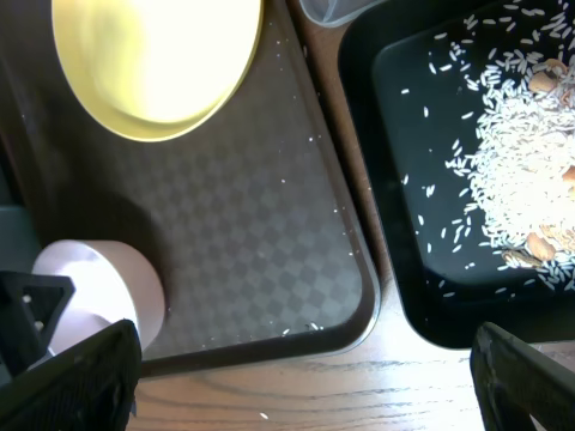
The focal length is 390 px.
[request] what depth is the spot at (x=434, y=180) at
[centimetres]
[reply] 23.3 centimetres
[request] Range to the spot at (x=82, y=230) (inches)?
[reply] 14.3 inches
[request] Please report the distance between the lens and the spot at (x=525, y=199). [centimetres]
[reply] 21.4 centimetres
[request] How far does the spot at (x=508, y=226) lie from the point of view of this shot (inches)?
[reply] 8.7 inches
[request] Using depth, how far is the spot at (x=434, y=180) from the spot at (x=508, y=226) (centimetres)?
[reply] 5.0 centimetres
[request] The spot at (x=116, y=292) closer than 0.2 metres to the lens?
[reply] No
